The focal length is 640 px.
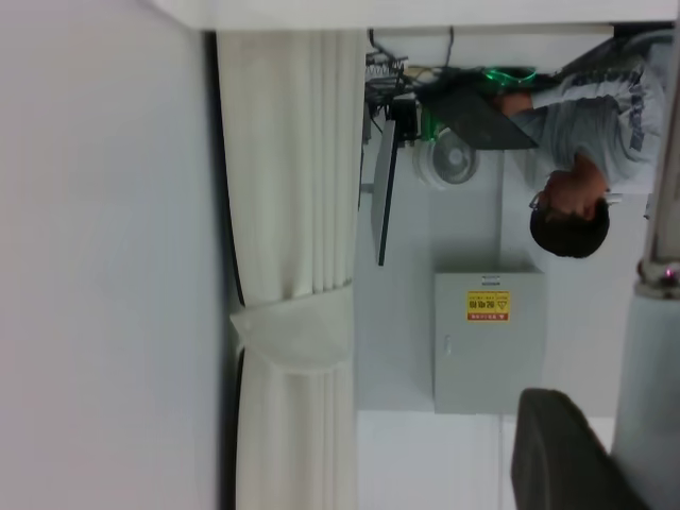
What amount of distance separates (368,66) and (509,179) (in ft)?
6.867

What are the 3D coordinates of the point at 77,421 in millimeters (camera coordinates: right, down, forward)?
(-202, 126, 510)

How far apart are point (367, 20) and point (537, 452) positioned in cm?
65.0

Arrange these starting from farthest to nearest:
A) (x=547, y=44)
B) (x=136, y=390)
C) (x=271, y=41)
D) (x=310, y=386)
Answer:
(x=547, y=44), (x=310, y=386), (x=271, y=41), (x=136, y=390)

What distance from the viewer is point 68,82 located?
48.9 cm

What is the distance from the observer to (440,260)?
11.808 ft

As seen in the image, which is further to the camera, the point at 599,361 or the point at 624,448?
the point at 599,361

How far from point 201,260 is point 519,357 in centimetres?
314.5

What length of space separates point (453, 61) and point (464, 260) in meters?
2.178

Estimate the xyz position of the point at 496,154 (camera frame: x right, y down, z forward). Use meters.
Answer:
(0.859, -0.564, 3.448)

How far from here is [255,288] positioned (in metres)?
0.861

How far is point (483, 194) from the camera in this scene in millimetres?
3491

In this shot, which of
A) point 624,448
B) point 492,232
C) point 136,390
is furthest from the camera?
point 492,232

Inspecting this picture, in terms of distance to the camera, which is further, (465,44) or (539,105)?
(539,105)

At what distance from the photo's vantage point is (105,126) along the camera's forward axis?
547 mm

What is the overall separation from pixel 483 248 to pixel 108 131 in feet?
10.375

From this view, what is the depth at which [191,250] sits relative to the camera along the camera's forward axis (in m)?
0.753

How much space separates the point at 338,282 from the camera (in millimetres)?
903

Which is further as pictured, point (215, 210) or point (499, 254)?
point (499, 254)

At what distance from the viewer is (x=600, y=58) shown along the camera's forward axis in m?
1.908

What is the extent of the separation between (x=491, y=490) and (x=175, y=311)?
358.2 cm

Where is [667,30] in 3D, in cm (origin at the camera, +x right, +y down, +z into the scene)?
(96.6, -67.0, 189.0)

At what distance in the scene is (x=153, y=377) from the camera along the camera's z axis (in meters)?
0.654
